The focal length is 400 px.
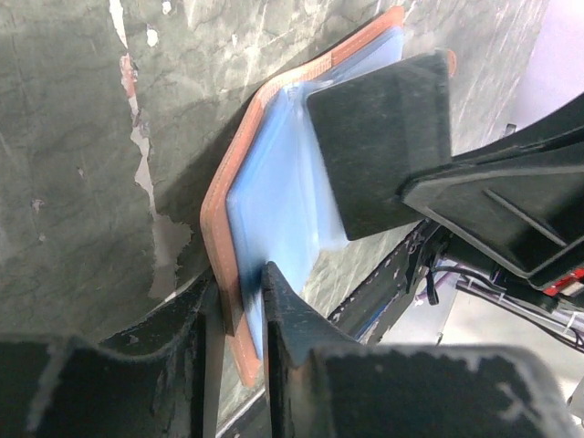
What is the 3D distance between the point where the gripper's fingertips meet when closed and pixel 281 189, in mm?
33

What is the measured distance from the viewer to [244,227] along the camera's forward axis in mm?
124

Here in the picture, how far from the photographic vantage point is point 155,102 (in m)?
0.109

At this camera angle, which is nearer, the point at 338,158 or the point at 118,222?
the point at 118,222

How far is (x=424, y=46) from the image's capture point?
0.817ft

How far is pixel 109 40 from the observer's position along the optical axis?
9.2 centimetres

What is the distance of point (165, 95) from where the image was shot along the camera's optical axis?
0.111m

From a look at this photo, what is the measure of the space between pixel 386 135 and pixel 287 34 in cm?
5.6

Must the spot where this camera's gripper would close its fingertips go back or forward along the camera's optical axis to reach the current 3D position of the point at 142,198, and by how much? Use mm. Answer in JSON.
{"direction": "back", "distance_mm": 31}

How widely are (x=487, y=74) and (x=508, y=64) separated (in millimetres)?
88

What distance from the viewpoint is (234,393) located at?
21.1 cm

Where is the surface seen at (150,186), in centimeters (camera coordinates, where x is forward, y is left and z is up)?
(11.8, 4.4, 1.0)

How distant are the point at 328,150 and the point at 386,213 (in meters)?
0.047

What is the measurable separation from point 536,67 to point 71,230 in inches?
27.03

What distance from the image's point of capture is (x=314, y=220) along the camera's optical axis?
190mm

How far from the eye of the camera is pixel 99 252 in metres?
0.111

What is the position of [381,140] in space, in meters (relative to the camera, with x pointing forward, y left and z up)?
(0.167, -0.037, 0.032)

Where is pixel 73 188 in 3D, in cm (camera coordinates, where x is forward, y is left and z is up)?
(9.8, 5.7, 0.8)

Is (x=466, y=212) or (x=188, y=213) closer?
(x=188, y=213)

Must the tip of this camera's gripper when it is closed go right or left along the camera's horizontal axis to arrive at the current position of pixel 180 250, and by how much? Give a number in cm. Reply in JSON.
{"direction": "left", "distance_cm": 2.2}

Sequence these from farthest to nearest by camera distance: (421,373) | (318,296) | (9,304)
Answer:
(318,296) > (9,304) > (421,373)

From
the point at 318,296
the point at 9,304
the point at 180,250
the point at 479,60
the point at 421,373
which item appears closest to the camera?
the point at 421,373

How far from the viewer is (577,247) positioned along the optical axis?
0.633 feet

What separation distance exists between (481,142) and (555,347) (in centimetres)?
70.6

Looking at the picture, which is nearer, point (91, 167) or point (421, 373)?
point (421, 373)

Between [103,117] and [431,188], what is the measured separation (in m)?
0.138

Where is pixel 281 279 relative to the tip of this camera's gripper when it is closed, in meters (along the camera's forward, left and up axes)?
(-0.027, -0.015, 0.000)
